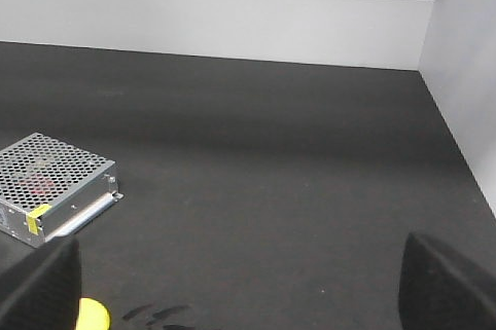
**Question:** Looking at the gripper, is the yellow button at (94, 320) off to its left or its right?
**Answer:** Left

**Question:** Give the along-axis distance from the fingertip plane to the yellow button at (94, 320).
**Answer:** 14.0 cm

**Question:** wrist view, how much up or down to line the jaws with the yellow button at (94, 320)?
**Answer:** 13.1 cm down

